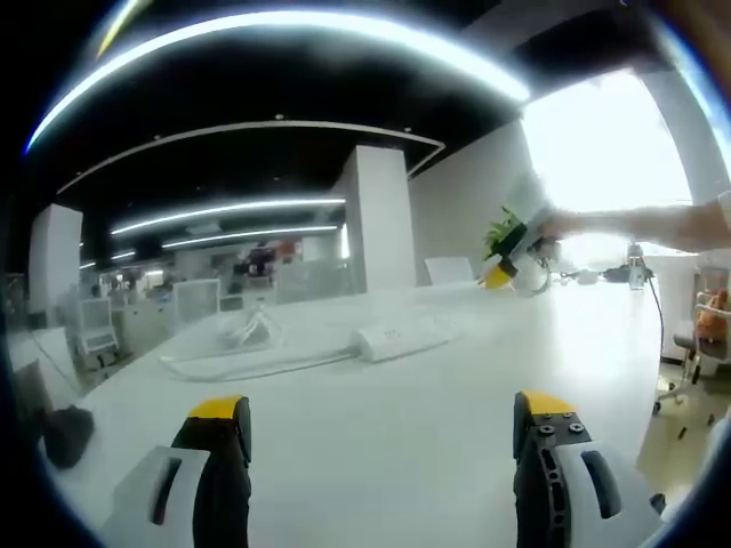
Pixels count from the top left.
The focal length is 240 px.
Determine whether point (x=194, y=198) is positioned at a distance of less than 540 cm from the camera.
Answer: yes
Which one is more distant from the lens: point (x=211, y=367) or point (x=238, y=344)?
Answer: point (x=238, y=344)
Distance of point (x=209, y=268) from the lens?
Answer: 365.1 cm
What's the range from the camera to point (x=334, y=379)?
Answer: 26.0 cm
Measure the straight-line distance from point (x=334, y=379) to point (x=211, y=367).
Answer: 18.5 cm
Range to point (x=255, y=377)?
Answer: 26.2 cm
Does point (x=257, y=451) fall at a range of less than 30 cm from the camera?
Answer: yes
